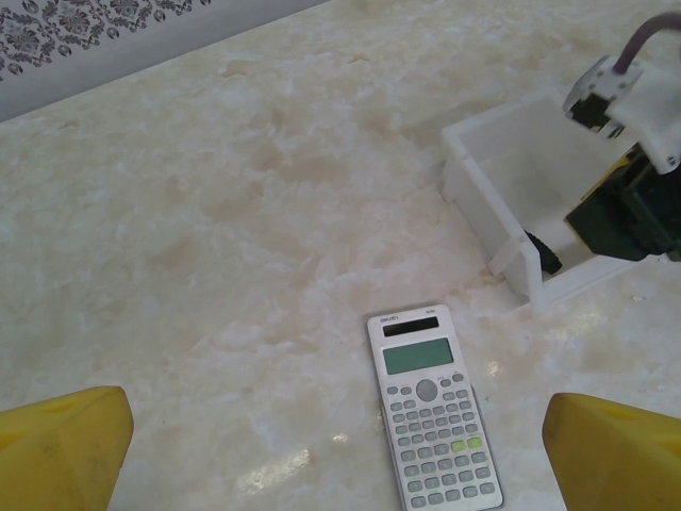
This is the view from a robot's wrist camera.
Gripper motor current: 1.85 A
Need depth of the desk at x=213, y=213 from the camera.
The desk at x=213, y=213 sits about 0.456 metres away.

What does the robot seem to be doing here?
It seems to be getting ready to pick up the calculator, perhaps to put it in the white box.

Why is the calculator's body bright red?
It isn't red; it's white.

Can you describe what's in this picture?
A white scientific calculator lies on a cream marbled surface near a white open box, with yellow gripper fingers at the lower corners and part of a dark device with a cable at the right.

Which is farther out, point x=612, y=45 or point x=369, y=376?
Point x=612, y=45, it's more distant.

Between point x=623, y=85 and point x=345, y=180, what's closest to the camera?
That's point x=623, y=85.

What distance separates point x=313, y=350 from point x=345, y=180?
Looks like 0.187 metres.

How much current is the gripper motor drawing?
The gripper motor is drawing 1.85 A.

